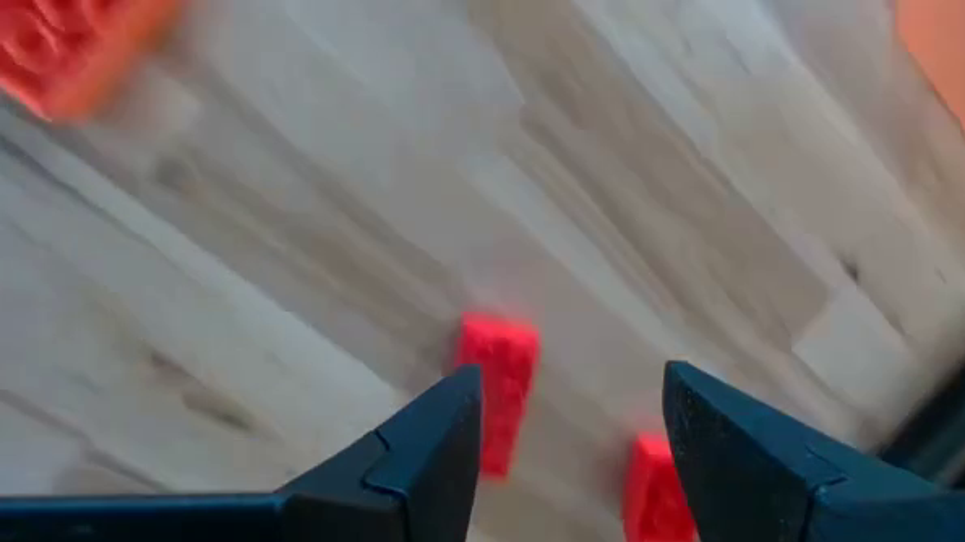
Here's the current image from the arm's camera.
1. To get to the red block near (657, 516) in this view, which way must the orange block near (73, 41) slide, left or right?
right
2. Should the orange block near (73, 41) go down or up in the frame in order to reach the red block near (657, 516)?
down
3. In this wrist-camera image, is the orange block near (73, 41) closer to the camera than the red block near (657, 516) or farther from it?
closer
